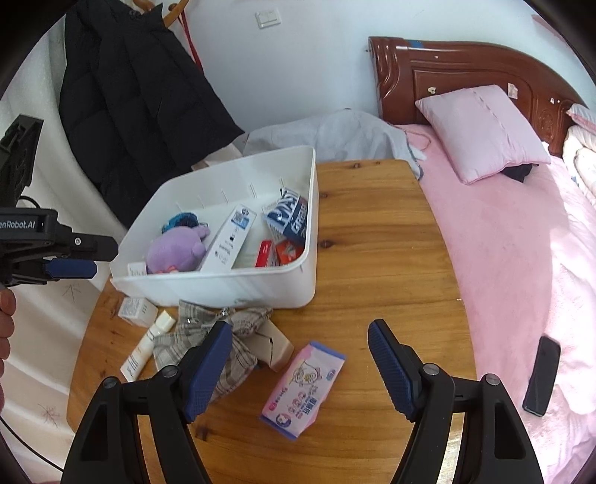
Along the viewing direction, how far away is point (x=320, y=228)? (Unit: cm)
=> 33 cm
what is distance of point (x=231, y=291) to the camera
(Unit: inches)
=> 9 in
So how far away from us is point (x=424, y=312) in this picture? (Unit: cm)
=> 22 cm
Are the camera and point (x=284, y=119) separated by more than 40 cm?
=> yes
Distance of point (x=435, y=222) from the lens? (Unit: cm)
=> 29 cm
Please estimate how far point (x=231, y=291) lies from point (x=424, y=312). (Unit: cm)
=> 21 cm
